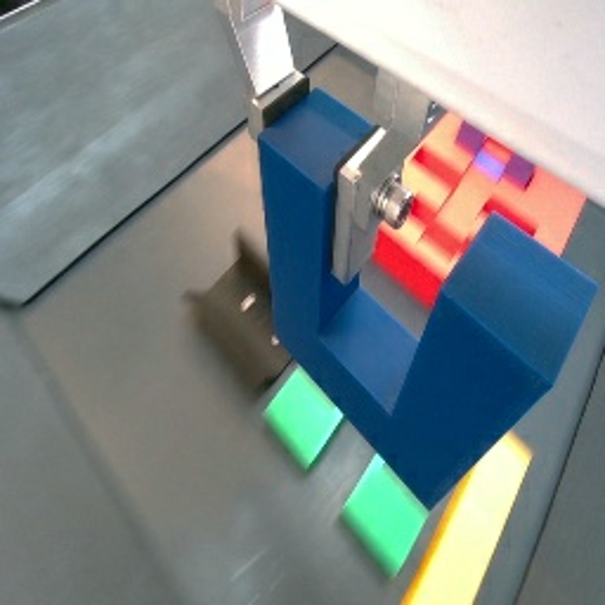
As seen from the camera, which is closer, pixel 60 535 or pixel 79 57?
pixel 60 535

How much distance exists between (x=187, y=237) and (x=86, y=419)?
0.204 m

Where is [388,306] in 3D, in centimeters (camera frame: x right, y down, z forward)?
(11.5, 0.4, 45.7)

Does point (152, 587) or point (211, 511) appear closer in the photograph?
point (152, 587)

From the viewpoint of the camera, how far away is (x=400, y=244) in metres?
0.434

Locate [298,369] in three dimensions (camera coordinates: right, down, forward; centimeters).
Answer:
(0.3, 5.3, 38.4)

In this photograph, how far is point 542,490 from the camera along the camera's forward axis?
37.2 centimetres

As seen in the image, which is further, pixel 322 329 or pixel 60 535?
pixel 60 535

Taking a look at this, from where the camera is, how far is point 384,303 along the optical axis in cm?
45.7

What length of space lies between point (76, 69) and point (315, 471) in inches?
18.25

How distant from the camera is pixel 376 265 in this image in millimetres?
481

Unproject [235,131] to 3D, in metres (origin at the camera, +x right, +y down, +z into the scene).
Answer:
(-0.095, -0.202, 0.578)

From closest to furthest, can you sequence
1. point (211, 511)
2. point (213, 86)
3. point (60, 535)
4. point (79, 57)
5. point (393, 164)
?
1. point (393, 164)
2. point (60, 535)
3. point (211, 511)
4. point (79, 57)
5. point (213, 86)

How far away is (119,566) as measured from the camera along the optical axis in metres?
0.307

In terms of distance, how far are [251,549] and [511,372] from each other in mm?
313

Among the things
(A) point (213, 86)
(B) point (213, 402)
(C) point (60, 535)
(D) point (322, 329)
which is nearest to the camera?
(D) point (322, 329)

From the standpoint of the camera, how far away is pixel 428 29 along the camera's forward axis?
0.229ft

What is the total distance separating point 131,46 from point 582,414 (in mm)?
651

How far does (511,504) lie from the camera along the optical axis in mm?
365

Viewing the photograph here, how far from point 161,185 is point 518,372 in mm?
512

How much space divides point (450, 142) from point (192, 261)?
369 mm

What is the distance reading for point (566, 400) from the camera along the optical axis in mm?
412

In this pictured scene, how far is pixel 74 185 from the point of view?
46.0 cm
